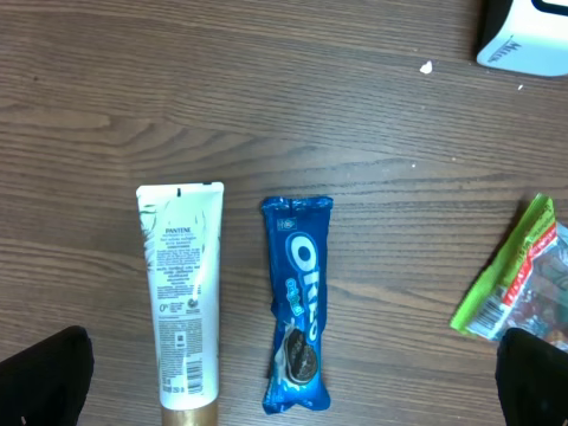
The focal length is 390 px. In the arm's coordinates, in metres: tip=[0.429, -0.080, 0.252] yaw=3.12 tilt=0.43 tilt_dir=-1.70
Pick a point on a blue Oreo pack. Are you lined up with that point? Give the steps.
Blue Oreo pack: pixel (296, 218)
Going straight down, the gripper lands at: (275, 245)
Gap right in the image ≈ 0.017 m
Gap up in the image ≈ 0.023 m
Image right, in the arm's axes = (cos(yaw), sin(yaw)) = (cos(3.12), sin(3.12)) = (-1.000, 0.022)
Image up, in the arm's axes = (-sin(yaw), cos(yaw)) = (-0.022, -1.000)
Move = gap right · image right + gap up · image up = 0.017 · (-1.000, 0.022) + 0.023 · (-0.022, -1.000) = (-0.018, -0.023) m
Goal = tip + move = (0.429, -0.080) + (-0.018, -0.023) = (0.411, -0.103) m
Distance to move = √((-0.018)² + (-0.023)²) = 0.029 m
Lined up (within 0.02 m)? 0.029 ≥ 0.02, so no
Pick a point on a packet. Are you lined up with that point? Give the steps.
Packet: pixel (562, 288)
Going straight down, the gripper lands at: (275, 245)
Gap right in the image ≈ 0.271 m
Gap up in the image ≈ -0.043 m
Image right, in the arm's axes = (cos(yaw), sin(yaw)) = (cos(3.12), sin(3.12)) = (-1.000, 0.022)
Image up, in the arm's axes = (-sin(yaw), cos(yaw)) = (-0.022, -1.000)
Move = gap right · image right + gap up · image up = 0.271 · (-1.000, 0.022) + (-0.043) · (-0.022, -1.000) = (-0.270, 0.049) m
Goal = tip + move = (0.429, -0.080) + (-0.270, 0.049) = (0.159, -0.031) m
Distance to move = √((-0.270)² + 0.049²) = 0.274 m
Lined up (within 0.02 m)? 0.274 ≥ 0.02, so no
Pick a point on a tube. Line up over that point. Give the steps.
Tube: pixel (181, 207)
Going straight down, the gripper lands at: (275, 245)
Gap right in the image ≈ -0.083 m
Gap up in the image ≈ 0.031 m
Image right, in the arm's axes = (cos(yaw), sin(yaw)) = (cos(3.12), sin(3.12)) = (-1.000, 0.022)
Image up, in the arm's axes = (-sin(yaw), cos(yaw)) = (-0.022, -1.000)
Move = gap right · image right + gap up · image up = -0.083 · (-1.000, 0.022) + 0.031 · (-0.022, -1.000) = (0.082, -0.033) m
Goal = tip + move = (0.429, -0.080) + (0.082, -0.033) = (0.511, -0.113) m
Distance to move = √(0.082² + (-0.033)²) = 0.088 m
Lined up before the move (within 0.02 m)? 0.088 ≥ 0.02, so no
